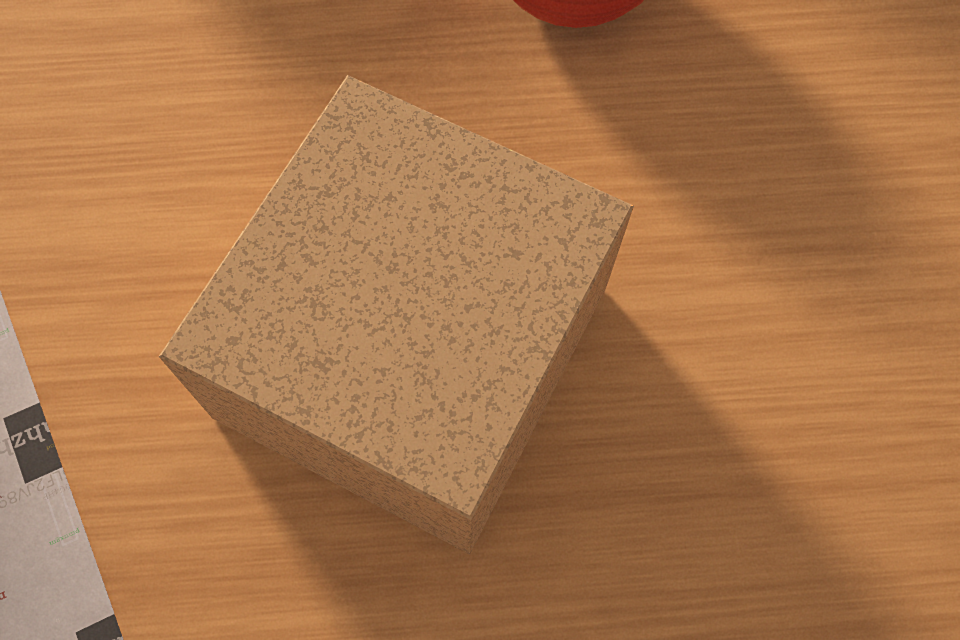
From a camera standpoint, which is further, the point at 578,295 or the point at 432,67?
the point at 432,67

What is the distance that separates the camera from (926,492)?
0.345m

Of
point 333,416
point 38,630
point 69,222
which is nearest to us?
point 333,416

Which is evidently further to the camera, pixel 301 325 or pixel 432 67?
pixel 432 67

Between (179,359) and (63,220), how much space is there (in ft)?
0.407

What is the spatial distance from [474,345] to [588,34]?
17.9cm

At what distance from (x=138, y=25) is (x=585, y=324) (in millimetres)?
220

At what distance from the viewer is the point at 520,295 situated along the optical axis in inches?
11.62

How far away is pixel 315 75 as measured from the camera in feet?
1.316

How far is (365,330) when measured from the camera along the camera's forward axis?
0.291m

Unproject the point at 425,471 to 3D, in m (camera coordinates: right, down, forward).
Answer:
(-0.015, 0.041, 0.276)

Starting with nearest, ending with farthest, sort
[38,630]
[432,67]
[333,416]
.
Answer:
[333,416]
[38,630]
[432,67]

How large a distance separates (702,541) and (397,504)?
10.4cm

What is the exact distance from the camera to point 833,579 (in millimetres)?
334

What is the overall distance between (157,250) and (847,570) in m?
0.267

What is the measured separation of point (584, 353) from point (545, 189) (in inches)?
3.00

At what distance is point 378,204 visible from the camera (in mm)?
305

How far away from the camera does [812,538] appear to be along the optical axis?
338mm

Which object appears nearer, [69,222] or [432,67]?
[69,222]

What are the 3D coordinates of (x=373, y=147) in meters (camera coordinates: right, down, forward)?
(-0.033, -0.053, 0.312)

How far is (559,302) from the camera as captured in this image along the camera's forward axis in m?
0.295

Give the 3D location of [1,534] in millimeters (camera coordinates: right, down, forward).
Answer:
(-159, 71, 335)

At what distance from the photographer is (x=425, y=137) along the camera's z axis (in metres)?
0.314
